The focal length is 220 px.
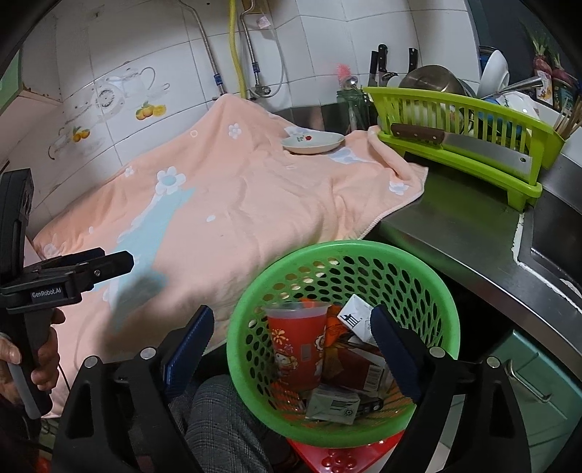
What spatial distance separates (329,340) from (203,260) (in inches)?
8.26

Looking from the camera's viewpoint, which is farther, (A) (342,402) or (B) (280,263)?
(B) (280,263)

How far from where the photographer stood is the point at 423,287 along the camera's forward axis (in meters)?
0.254

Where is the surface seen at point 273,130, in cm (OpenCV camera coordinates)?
(-5.1, -36.0, 62.3)

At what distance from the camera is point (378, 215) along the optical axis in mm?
304

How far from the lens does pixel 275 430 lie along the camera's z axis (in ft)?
0.496

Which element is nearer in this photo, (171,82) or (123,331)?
(123,331)

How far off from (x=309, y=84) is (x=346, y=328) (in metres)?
0.743

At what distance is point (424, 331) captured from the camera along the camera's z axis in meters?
0.251

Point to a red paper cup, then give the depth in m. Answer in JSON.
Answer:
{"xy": [295, 349], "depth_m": 0.245}

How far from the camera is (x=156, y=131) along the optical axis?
53.7 cm

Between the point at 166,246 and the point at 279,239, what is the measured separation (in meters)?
0.212

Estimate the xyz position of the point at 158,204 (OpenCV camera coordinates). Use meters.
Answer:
(-0.362, -0.119, 0.536)

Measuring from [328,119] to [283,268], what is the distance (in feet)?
1.886

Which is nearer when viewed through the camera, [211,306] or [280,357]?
[280,357]

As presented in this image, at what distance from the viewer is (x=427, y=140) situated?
1.145ft

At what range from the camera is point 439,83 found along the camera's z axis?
0.293 meters

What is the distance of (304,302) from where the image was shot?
0.318 meters
